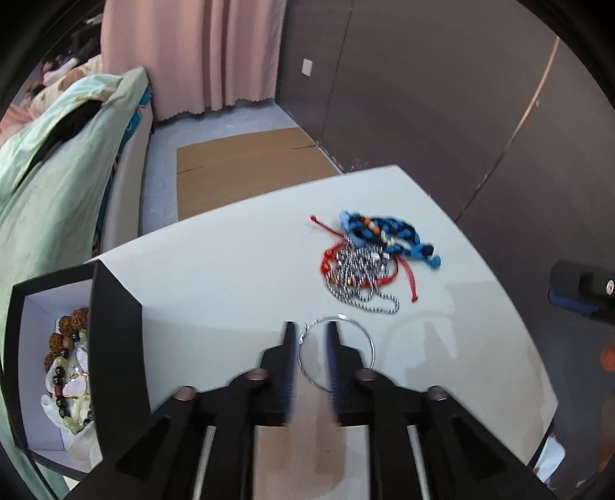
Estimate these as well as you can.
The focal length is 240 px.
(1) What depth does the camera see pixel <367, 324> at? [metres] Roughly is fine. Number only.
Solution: 0.16
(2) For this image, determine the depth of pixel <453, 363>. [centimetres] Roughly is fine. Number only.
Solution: 14
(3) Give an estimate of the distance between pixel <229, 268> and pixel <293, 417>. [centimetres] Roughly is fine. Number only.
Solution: 11
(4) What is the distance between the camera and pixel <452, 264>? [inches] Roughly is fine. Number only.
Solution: 8
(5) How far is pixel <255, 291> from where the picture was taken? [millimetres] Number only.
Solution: 157
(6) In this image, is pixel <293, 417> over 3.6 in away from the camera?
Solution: Yes.
